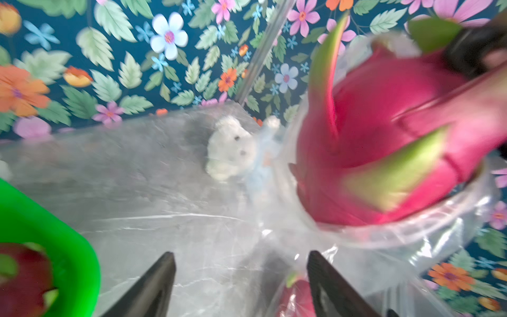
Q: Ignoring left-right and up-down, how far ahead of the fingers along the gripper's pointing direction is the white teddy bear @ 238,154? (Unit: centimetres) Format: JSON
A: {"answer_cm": 30.2}
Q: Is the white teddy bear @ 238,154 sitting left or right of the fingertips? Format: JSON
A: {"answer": "left"}
